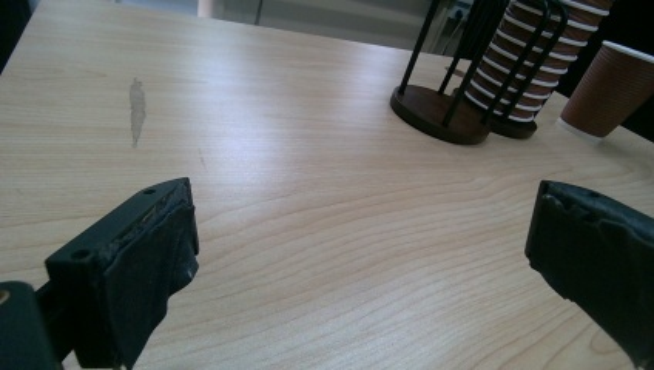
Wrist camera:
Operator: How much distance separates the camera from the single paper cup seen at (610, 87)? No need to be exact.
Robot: 41 cm
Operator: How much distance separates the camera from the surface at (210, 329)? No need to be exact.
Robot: 12 cm
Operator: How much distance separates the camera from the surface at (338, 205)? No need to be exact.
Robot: 20 cm
